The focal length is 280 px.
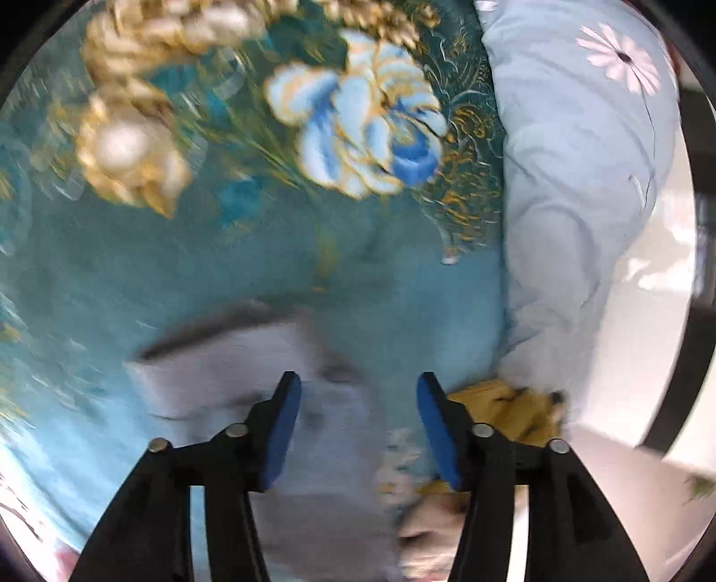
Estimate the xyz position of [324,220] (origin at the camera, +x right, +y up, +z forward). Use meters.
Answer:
(-0.020, 0.051, 0.159)

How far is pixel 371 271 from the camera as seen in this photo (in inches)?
7.03

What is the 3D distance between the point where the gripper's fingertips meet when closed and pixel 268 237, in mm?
92

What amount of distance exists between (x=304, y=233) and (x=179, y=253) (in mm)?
76

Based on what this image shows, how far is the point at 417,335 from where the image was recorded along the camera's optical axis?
0.205 metres

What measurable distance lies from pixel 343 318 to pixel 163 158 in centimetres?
15.4

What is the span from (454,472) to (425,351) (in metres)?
0.149

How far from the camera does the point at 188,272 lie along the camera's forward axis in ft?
0.442

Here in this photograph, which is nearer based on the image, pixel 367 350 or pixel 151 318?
pixel 151 318

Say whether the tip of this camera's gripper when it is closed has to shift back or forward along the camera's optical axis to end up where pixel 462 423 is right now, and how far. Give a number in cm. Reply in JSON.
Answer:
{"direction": "back", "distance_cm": 4.9}

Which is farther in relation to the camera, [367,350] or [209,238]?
[367,350]

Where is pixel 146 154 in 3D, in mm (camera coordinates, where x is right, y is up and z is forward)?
(-123, 87, 105)

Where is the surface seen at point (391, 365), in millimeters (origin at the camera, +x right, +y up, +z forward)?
(25, -46, 203)

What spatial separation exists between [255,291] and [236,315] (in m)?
0.019

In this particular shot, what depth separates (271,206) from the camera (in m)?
0.145

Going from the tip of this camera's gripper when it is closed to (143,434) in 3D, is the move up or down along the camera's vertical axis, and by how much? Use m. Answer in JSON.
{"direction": "down", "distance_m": 0.059}

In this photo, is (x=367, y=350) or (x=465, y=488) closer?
(x=465, y=488)

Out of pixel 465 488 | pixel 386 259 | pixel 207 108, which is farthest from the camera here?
pixel 386 259

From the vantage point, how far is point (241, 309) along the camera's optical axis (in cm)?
15.1

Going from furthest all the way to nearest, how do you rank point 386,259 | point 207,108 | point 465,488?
point 386,259, point 207,108, point 465,488

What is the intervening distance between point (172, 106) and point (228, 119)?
0.135ft

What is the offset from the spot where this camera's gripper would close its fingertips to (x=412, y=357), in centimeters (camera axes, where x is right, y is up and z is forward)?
(4.2, -0.6, 7.8)

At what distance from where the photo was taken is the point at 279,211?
0.147m

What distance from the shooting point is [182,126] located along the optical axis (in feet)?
0.359

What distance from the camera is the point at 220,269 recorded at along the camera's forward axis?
5.59 inches

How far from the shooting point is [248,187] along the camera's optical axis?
0.136 m

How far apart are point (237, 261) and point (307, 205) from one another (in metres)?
0.052
